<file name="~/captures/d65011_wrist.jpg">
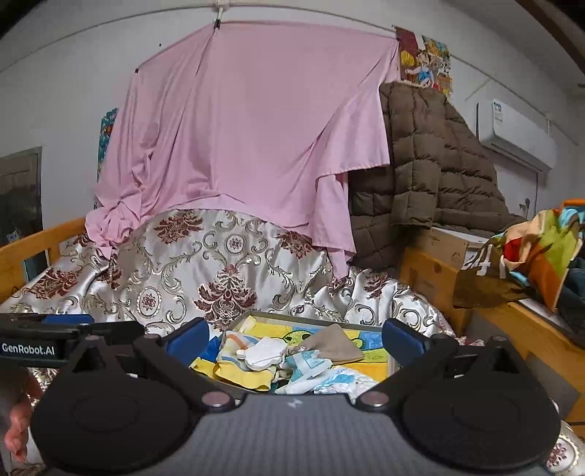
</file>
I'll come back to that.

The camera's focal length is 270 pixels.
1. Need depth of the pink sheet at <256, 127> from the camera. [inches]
40.5
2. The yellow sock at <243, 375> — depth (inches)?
16.1
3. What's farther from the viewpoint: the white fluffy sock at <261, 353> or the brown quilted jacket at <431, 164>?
brown quilted jacket
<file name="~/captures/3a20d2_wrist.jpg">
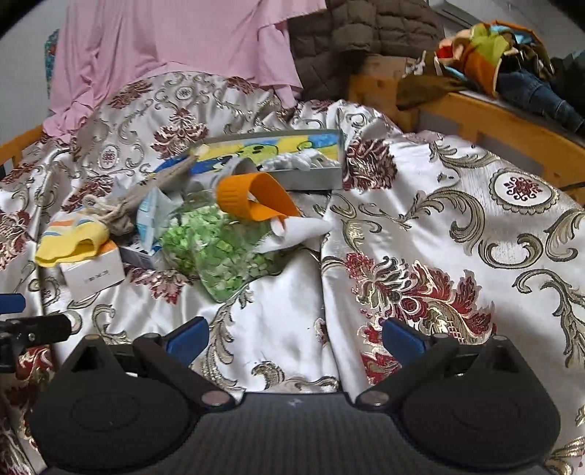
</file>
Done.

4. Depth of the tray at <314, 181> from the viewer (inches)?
15.0
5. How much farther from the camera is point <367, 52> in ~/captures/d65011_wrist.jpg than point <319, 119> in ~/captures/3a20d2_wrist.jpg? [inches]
15.2
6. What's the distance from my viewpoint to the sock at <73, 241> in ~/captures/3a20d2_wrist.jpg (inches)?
9.0
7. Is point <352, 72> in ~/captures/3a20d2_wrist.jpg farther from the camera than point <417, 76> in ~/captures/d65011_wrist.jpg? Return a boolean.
false
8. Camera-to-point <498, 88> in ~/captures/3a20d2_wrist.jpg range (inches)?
11.4
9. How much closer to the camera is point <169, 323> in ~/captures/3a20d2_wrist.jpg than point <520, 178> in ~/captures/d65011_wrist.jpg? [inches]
42.5
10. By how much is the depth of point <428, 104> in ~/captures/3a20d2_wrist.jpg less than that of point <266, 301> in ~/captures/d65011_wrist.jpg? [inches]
9.1
